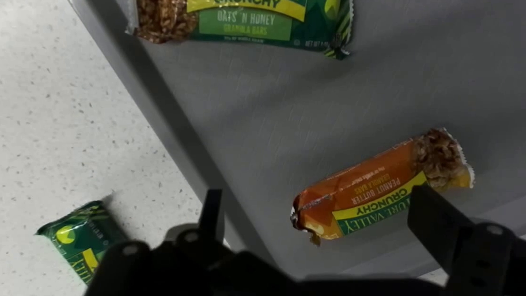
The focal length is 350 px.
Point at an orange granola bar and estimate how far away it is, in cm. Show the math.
Pixel: (366, 193)
Opposite edges: (290, 219), (463, 153)
Apparent span = √((463 - 290)² + (219 - 153)²) = 185 px
Physical span ≈ 12.3 cm
Depth = focal length · physical span / apparent span = 350 · 12.3 / 185 = 23.3 cm
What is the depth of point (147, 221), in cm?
27.7
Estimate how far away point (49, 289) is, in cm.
30.1
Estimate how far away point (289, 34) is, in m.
0.199
